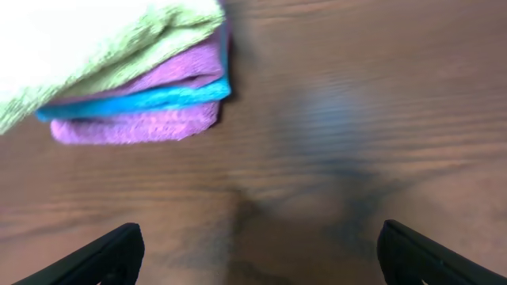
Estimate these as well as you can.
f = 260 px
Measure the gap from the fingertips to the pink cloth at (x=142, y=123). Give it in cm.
16.5

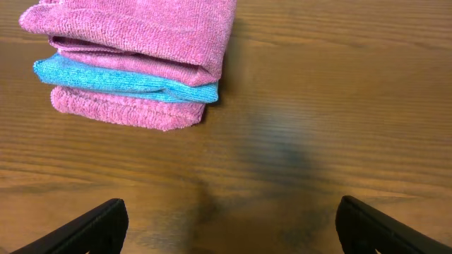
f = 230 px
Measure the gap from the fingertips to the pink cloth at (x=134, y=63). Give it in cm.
14.7

